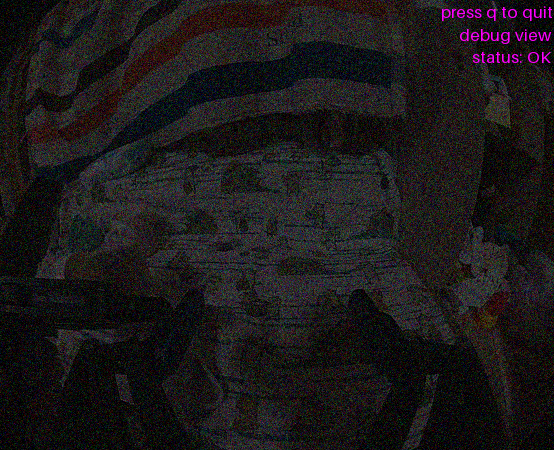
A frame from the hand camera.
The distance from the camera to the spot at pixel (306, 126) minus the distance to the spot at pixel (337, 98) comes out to 91 mm.
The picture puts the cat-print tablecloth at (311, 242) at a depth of 421 mm.
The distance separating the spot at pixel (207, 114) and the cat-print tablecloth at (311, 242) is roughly 309 mm.
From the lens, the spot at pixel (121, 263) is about 182 mm away.
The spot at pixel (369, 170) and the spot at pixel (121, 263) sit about 420 mm from each other.
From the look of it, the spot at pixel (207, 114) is 304 mm from the camera.
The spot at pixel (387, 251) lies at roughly 365 mm from the camera.
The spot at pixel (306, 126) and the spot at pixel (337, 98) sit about 98 mm from each other.
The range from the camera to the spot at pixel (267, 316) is 247 mm.
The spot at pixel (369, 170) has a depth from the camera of 368 mm.
